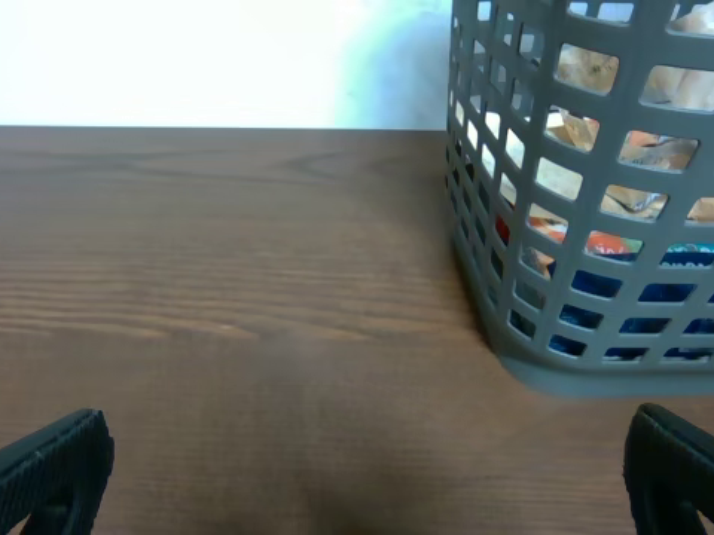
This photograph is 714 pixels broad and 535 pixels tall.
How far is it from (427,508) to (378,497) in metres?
0.024

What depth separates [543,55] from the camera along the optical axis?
18.7cm

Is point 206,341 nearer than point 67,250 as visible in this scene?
Yes

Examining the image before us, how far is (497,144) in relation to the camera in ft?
0.818

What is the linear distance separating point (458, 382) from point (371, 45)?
0.407 m

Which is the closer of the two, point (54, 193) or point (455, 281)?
point (455, 281)

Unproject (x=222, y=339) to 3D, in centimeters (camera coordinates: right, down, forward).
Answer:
(-9.0, 4.8, 31.7)

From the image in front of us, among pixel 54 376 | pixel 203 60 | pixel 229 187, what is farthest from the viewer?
pixel 203 60

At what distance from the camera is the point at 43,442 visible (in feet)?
0.240

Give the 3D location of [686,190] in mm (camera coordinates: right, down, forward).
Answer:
(121, -28, 180)

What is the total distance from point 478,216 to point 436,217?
0.145 m

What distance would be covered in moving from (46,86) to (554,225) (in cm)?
59.0

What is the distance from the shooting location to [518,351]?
283 millimetres

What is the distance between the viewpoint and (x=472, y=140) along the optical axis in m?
0.304

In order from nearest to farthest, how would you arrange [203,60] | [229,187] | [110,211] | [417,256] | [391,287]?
[391,287], [417,256], [110,211], [229,187], [203,60]

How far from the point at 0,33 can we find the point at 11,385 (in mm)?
451

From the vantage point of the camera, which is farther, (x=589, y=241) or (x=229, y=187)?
(x=229, y=187)

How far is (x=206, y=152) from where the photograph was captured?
539mm

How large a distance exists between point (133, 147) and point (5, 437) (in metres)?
0.372

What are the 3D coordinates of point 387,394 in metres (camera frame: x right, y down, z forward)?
(0.018, 0.076, 0.289)

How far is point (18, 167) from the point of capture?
0.492m

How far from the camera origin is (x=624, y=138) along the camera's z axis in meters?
0.174

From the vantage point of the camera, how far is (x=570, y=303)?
23.4cm
